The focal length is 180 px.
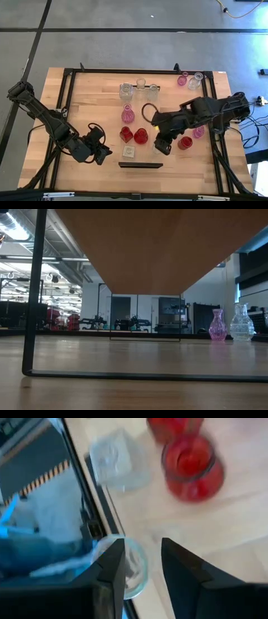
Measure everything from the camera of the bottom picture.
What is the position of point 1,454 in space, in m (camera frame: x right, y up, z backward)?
(-1.257, 0.606, -1.638)

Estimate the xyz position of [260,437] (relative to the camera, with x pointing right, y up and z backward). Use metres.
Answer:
(0.150, 0.095, -0.219)

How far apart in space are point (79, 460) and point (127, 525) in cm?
30.4

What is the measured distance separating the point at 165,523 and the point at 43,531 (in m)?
1.509

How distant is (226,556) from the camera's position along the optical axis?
1.203ft

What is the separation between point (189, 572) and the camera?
0.228 ft

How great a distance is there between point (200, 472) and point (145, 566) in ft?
0.563

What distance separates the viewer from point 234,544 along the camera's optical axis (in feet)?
0.762

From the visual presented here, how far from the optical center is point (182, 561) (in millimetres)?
76

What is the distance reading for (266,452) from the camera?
0.715ft

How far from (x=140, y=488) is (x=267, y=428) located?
0.554ft

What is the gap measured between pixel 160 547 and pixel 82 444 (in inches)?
14.98

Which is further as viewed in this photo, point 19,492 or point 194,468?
point 19,492

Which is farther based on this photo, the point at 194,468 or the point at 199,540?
the point at 199,540

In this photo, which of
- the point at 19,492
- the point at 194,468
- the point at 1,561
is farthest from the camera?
the point at 19,492

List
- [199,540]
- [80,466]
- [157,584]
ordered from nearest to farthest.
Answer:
1. [199,540]
2. [157,584]
3. [80,466]

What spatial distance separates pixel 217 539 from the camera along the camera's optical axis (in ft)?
0.790

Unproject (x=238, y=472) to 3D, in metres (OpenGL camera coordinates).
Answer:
(0.129, 0.057, -0.228)

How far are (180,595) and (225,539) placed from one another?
18.6 cm

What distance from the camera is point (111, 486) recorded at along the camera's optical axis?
0.242m

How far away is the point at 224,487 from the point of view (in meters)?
0.234

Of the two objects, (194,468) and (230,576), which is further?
(194,468)

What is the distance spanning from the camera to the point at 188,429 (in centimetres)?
21.1
